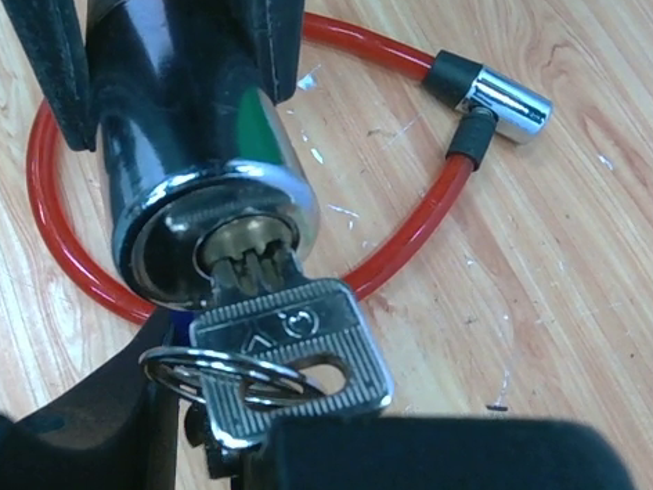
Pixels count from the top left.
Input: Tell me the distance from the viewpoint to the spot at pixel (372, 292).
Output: The spot at pixel (372, 292) appears at a camera distance of 0.272 meters.
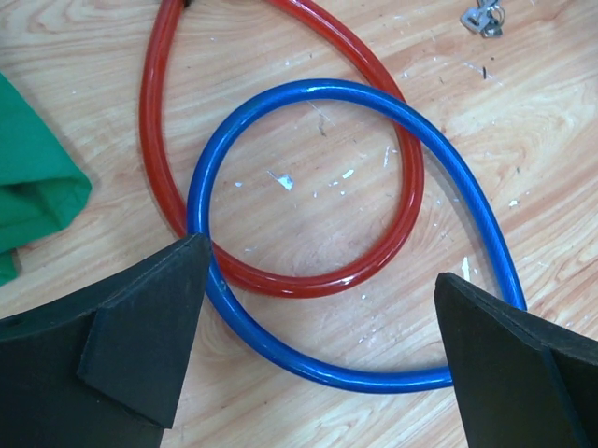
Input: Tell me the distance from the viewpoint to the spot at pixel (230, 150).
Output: The spot at pixel (230, 150) appears at a camera distance of 0.248 meters.
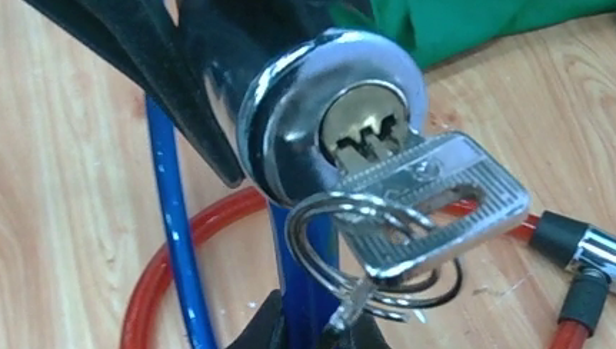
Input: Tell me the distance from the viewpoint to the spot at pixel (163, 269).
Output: The spot at pixel (163, 269) appears at a camera distance of 0.294 meters.
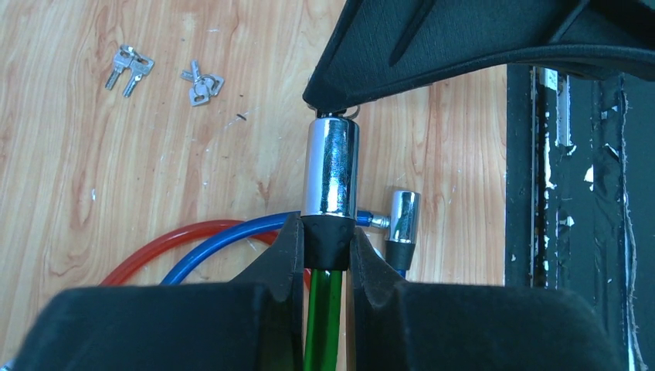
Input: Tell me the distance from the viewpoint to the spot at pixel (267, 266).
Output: The spot at pixel (267, 266) appears at a camera distance of 0.094 meters.
